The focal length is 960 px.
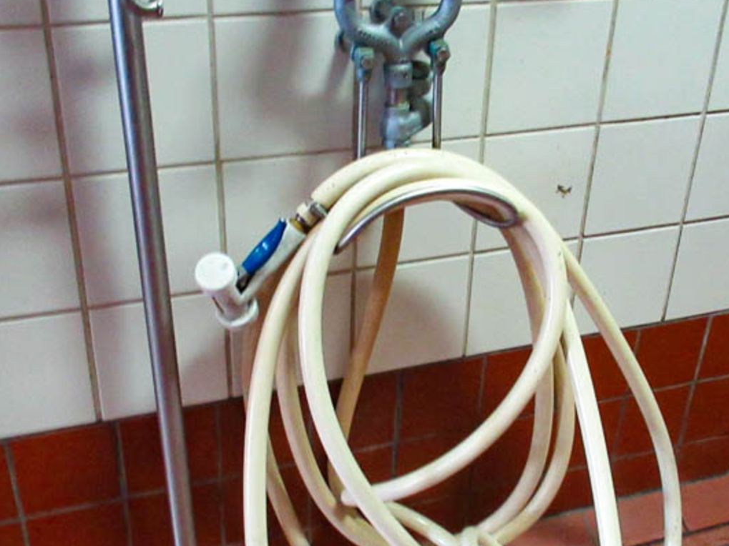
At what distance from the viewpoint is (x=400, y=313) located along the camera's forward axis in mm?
1395

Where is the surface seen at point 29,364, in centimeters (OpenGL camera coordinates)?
(-43, -12, -124)

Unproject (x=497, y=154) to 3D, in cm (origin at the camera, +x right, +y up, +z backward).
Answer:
(19, 16, -134)

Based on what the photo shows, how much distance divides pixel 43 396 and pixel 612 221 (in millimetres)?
856

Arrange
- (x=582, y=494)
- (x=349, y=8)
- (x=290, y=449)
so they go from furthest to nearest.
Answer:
(x=582, y=494)
(x=290, y=449)
(x=349, y=8)

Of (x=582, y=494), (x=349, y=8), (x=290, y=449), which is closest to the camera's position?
(x=349, y=8)

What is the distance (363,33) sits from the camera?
44.3 inches

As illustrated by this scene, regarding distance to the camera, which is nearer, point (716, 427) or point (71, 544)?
point (71, 544)

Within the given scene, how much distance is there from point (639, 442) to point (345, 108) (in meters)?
0.85

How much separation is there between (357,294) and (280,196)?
0.62 ft

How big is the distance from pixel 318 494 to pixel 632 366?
1.54 feet

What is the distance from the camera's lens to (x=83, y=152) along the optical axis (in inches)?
45.3

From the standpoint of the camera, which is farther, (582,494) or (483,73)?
(582,494)

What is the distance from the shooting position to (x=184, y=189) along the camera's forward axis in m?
1.21

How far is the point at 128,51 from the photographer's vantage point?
0.99 metres

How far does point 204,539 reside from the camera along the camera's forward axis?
146 centimetres

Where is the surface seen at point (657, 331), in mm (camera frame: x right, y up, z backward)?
(490, -99, -1585)

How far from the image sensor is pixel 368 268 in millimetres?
1342

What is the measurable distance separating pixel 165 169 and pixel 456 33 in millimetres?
407

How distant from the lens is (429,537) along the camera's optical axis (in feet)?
4.56

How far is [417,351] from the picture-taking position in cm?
144

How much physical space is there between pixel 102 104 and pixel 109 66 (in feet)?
0.15
